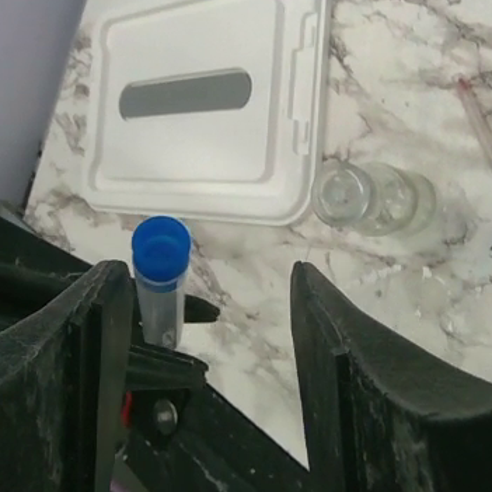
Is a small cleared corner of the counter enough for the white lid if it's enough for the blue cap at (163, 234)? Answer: No.
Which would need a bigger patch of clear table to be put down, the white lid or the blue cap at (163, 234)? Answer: The white lid.
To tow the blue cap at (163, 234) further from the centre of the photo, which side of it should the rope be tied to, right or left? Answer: Left.
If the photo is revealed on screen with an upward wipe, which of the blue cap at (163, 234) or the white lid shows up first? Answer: The blue cap.
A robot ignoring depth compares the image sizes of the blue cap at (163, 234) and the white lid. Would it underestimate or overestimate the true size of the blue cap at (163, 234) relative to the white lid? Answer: Overestimate.
